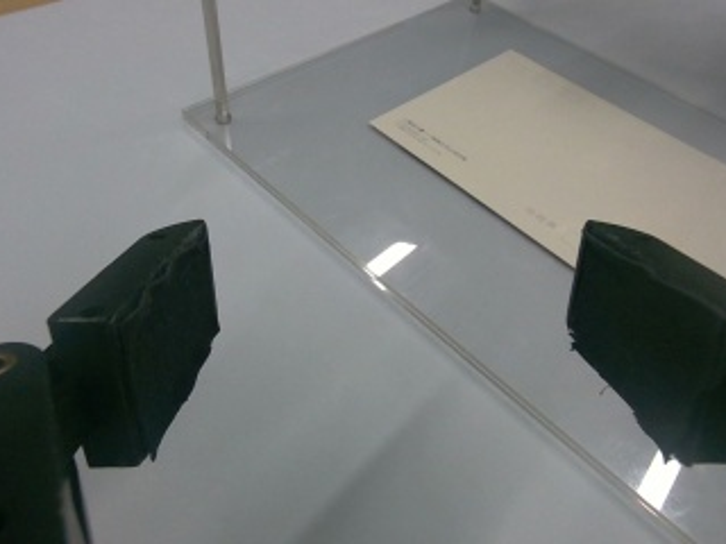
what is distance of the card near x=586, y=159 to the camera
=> About 26.2 cm
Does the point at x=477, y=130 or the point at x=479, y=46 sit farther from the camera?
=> The point at x=479, y=46
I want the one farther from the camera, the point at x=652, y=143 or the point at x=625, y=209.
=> The point at x=652, y=143
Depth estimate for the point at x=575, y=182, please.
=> About 25.0 cm
